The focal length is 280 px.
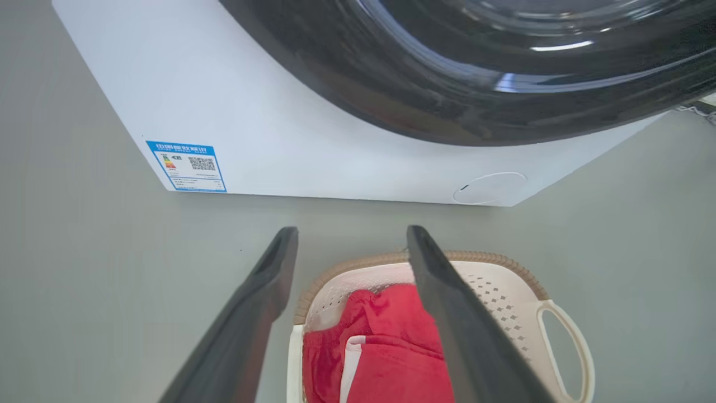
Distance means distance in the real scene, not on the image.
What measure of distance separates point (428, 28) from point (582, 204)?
621mm

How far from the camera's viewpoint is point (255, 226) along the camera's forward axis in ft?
1.307

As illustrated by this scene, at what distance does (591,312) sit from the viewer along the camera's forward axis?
1.507ft

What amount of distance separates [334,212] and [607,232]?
0.591m

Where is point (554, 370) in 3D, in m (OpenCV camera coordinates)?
(0.218, 0.194, 0.288)

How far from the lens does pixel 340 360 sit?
31.0 cm

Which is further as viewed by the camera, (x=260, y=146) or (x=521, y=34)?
(x=260, y=146)

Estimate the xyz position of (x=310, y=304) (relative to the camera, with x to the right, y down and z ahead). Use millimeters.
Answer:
(-40, 99, 243)

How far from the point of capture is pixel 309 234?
1.337ft

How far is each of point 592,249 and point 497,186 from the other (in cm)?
28.8

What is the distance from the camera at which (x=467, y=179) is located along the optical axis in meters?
0.407

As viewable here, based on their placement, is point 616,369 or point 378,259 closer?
point 378,259

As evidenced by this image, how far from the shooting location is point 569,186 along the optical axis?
0.602 meters

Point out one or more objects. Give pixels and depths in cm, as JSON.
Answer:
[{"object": "basket", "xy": [492, 291], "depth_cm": 33.9}]

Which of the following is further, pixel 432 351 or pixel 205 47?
pixel 432 351

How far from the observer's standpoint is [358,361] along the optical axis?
0.972 ft

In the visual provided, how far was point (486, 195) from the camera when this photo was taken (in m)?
0.467

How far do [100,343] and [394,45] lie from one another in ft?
1.424
